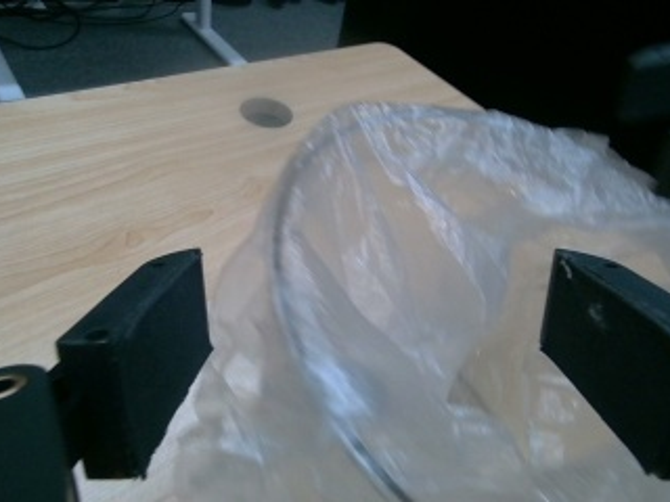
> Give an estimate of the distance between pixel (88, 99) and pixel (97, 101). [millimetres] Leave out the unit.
7
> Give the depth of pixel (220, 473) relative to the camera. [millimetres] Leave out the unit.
221
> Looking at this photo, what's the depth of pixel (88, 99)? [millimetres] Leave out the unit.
386
